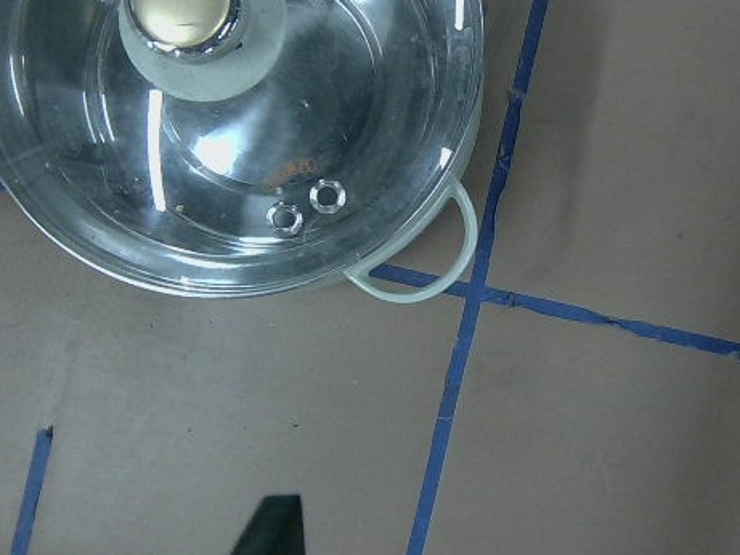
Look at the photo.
Prompt: Estimate how far the lid seen at (222, 45) sits to the left or right of the gripper tips. Report lengths in cm. Count left as positive.
Response: 11.1

Prompt: Find the distance between the lid seen at (222, 45) and the camera. Report lengths in cm.
Response: 29.3

Prompt: In the gripper frame, what's the up/down move from the current aim to the lid seen at (222, 45) (cm)? Positive means up.
Response: 12.0

